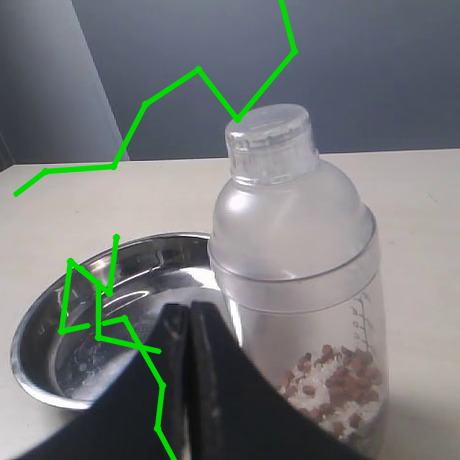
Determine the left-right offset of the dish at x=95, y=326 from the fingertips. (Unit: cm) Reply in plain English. To line the gripper up with the dish at x=95, y=326, it needs to move 7.3cm to the left.
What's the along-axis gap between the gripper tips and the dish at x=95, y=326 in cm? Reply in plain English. The dish at x=95, y=326 lies ahead of the gripper tips, along the gripper axis, by 21.2cm.
